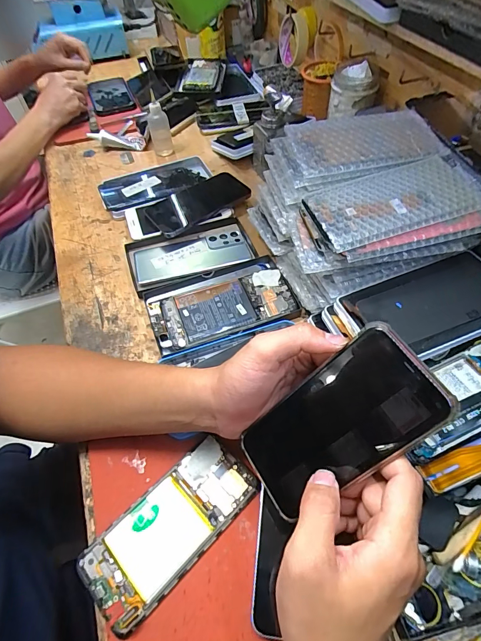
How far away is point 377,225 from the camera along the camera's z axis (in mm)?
346

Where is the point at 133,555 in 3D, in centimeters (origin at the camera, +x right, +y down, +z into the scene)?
(-8.8, 19.5, 29.3)

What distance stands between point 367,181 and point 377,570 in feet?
1.138

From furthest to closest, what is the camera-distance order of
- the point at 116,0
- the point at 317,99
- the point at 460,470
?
the point at 116,0 → the point at 317,99 → the point at 460,470

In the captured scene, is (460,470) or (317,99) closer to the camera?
(460,470)

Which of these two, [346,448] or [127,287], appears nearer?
[346,448]

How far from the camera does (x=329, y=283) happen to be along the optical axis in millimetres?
396

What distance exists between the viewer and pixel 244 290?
44.6 cm

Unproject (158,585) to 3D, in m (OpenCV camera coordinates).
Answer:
(-0.065, 0.210, 0.281)

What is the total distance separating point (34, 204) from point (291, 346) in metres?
0.832

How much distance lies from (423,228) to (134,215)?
413 millimetres

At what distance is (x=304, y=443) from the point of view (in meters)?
0.264

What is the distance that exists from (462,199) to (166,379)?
340 mm

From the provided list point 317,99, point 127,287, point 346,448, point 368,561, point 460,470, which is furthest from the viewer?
point 317,99

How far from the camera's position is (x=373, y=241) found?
1.125ft

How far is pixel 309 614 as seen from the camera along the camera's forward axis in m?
0.189

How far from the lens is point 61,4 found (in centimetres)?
101.8

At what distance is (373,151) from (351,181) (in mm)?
53

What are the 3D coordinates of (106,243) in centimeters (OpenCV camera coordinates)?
(-20.8, -11.9, 54.8)

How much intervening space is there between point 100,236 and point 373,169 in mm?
407

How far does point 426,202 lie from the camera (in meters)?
0.357

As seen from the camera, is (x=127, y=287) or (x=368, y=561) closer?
(x=368, y=561)

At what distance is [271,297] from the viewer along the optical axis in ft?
1.467
